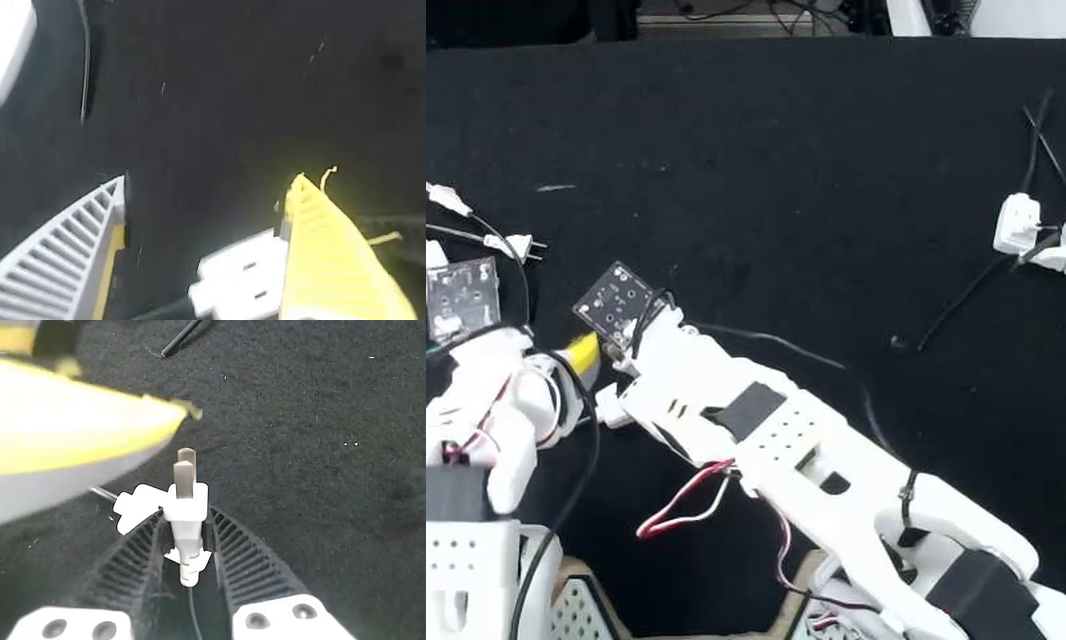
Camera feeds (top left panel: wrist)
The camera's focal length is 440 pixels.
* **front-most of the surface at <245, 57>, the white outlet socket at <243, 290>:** white outlet socket at <243, 290>
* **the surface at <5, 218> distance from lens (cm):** 18.3
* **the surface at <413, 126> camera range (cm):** 24.2
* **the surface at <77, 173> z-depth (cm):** 19.5
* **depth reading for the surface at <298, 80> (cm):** 23.3
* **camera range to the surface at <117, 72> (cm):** 20.9
